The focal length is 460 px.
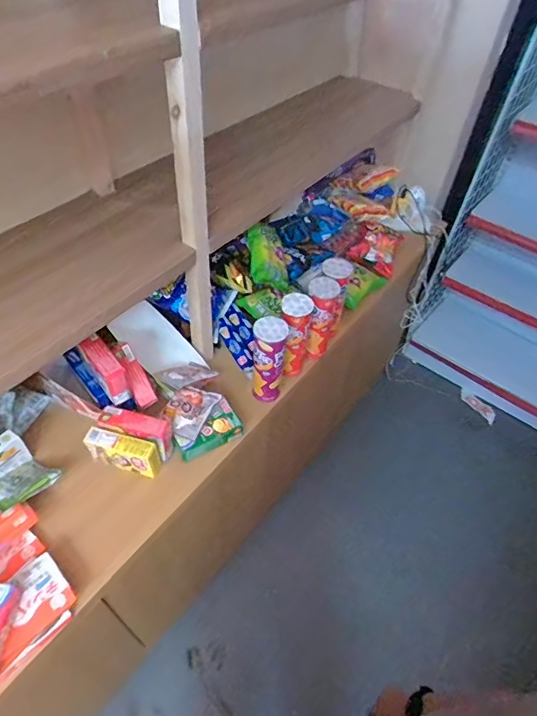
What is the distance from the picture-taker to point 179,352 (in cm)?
113.3

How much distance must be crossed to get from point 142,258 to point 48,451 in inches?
19.37

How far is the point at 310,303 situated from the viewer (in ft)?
3.263

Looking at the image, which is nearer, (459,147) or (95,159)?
(95,159)

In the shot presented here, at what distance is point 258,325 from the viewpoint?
3.004 ft

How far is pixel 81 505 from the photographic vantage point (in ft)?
3.638

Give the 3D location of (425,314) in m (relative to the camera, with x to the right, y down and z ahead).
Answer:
(0.715, -0.198, 2.084)

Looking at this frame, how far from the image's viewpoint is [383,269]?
145.1 centimetres

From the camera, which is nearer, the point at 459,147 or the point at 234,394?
the point at 234,394

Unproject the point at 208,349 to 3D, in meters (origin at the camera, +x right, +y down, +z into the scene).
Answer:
(-0.147, -0.021, 1.115)

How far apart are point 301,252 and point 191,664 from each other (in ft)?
4.055

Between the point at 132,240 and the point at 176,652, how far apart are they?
116.5 centimetres

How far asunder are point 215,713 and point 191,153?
56.10 inches

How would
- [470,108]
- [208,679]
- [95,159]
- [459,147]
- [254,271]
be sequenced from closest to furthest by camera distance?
[95,159] < [254,271] < [208,679] < [470,108] < [459,147]

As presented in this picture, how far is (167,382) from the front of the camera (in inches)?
39.39

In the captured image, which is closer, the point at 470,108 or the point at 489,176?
the point at 470,108

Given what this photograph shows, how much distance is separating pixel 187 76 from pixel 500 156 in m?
1.540

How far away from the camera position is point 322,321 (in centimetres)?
107.3

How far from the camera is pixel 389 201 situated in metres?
1.564

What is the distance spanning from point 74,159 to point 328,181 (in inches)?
33.67

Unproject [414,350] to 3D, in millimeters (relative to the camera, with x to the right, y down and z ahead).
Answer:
(688, -35, 2161)

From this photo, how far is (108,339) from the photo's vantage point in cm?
99.1

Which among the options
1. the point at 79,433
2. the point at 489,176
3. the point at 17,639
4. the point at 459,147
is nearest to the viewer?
the point at 17,639
